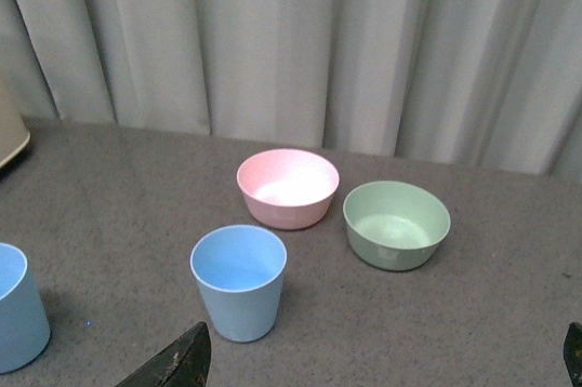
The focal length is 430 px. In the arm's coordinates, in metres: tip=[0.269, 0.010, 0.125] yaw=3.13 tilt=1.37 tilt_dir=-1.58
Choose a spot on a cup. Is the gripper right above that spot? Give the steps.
Cup: pixel (238, 259)
Going straight down, the gripper lands: below the image
Gap right in the image ≈ -0.095 m
Gap up in the image ≈ 0.215 m
Image right, in the arm's axes = (cos(yaw), sin(yaw)) = (cos(3.13), sin(3.13)) = (-1.000, 0.012)
Image up, in the arm's axes = (-sin(yaw), cos(yaw)) = (-0.012, -1.000)
Move = gap right × image right + gap up × image up = -0.095 × (-1.000, 0.012) + 0.215 × (-0.012, -1.000) = (0.092, -0.216) m
Target = tip + move = (0.269, 0.010) + (0.092, -0.216) = (0.361, -0.206) m
Length of the move = √(0.092² + (-0.216)²) = 0.235 m
Lined up (within 0.02 m)? 0.235 ≥ 0.02, so no
